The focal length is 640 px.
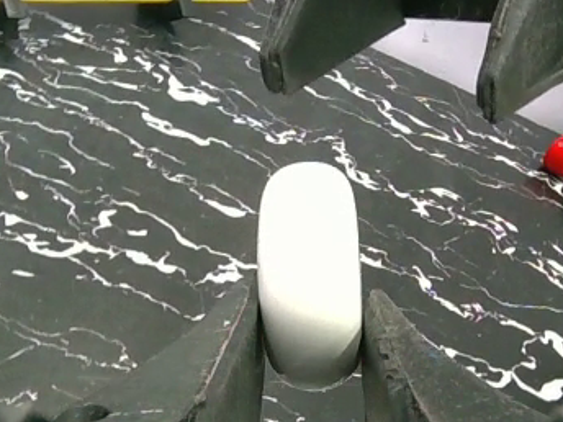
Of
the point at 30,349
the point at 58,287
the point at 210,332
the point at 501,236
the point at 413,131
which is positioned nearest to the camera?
the point at 210,332

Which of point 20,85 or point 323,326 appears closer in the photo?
point 323,326

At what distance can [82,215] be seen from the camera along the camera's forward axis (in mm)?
376

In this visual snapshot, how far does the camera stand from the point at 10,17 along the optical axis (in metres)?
0.458

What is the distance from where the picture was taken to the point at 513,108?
0.143 metres

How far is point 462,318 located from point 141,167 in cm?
23.1

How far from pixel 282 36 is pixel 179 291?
0.212m

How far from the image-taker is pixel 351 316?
0.119 m

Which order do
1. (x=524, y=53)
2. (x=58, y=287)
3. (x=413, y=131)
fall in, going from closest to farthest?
(x=524, y=53) < (x=58, y=287) < (x=413, y=131)

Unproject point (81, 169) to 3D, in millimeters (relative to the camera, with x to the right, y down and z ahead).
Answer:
(-124, -26, 405)

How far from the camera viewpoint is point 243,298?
0.132 m

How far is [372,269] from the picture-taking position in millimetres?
420

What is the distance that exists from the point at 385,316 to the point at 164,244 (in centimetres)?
27.4

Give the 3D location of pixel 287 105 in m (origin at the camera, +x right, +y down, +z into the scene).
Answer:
(0.005, -0.088, 0.541)

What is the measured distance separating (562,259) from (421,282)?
0.501 feet

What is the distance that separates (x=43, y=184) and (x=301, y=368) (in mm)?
302

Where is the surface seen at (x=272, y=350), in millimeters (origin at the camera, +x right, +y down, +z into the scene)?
(-2, 27, 124)

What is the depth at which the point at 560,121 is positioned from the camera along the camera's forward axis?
0.736m

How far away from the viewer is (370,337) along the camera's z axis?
0.114m

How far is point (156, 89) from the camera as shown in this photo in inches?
19.59

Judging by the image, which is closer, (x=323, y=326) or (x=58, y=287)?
(x=323, y=326)

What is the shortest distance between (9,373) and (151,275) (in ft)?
0.302

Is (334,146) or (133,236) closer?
(133,236)
